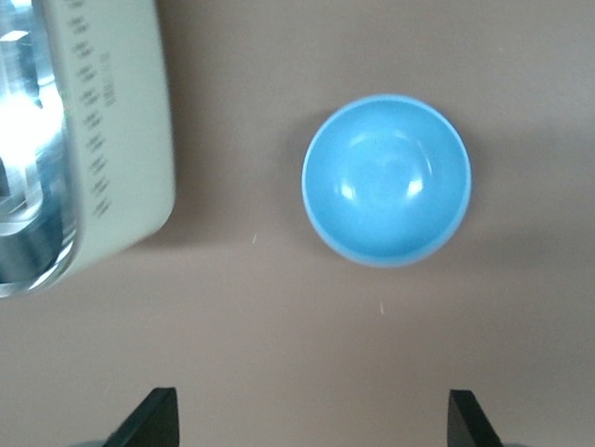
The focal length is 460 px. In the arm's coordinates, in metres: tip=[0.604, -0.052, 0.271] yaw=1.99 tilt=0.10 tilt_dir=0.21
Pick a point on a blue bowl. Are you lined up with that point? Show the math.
Blue bowl: at (386, 182)
Where the gripper would land: (336, 256)
Gap right in the image: about 0.045 m
Gap up in the image: about 0.070 m
Image right, in the arm's axes = (cos(yaw), sin(yaw)) = (cos(1.99), sin(1.99)) = (-0.407, 0.913)
Image up, in the arm's axes = (-sin(yaw), cos(yaw)) = (-0.913, -0.407)
Move = gap right * image right + gap up * image up = 0.045 * (-0.407, 0.913) + 0.070 * (-0.913, -0.407) = (-0.082, 0.013) m
New position = tip + move = (0.604, -0.052) + (-0.082, 0.013) = (0.522, -0.039) m
Length of the move = sqrt((-0.082)^2 + 0.013^2) = 0.083 m
Lined up (within 0.02 m)? 0.083 >= 0.02, so no
